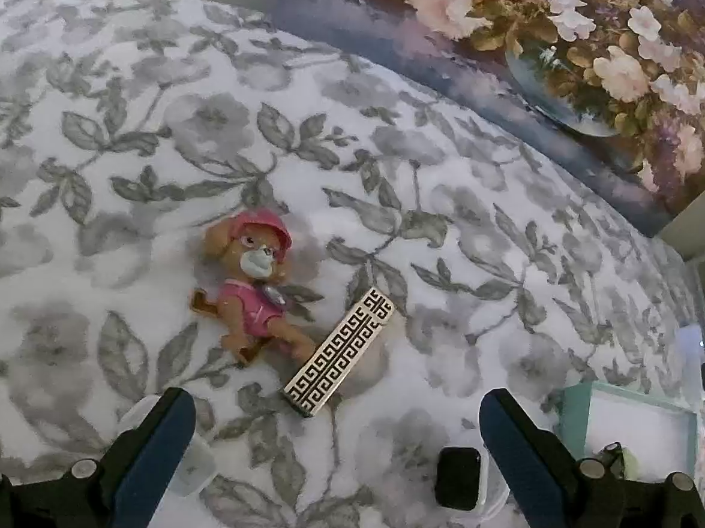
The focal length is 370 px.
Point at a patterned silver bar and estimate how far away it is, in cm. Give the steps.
Position in the image: (335, 358)
Opposite edges: (325, 340), (355, 364)
Apparent size = sqrt((355 - 325)^2 + (364 - 340)^2) = 38 px
True size ≈ 2.0 cm
Depth = focal length * true size / apparent size = 370 * 2.0 / 38 = 19.5 cm
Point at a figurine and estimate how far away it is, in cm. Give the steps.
Position in the image: (251, 244)
Opposite edges: (229, 218), (259, 350)
Apparent size = sqrt((259 - 229)^2 + (350 - 218)^2) = 135 px
True size ≈ 6.9 cm
Depth = focal length * true size / apparent size = 370 * 6.9 / 135 = 18.9 cm
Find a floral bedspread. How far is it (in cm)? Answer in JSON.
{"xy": [41, 182], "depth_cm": 18.0}
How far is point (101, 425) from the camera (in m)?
0.149
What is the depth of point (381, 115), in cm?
29.1
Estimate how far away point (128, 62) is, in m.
0.236
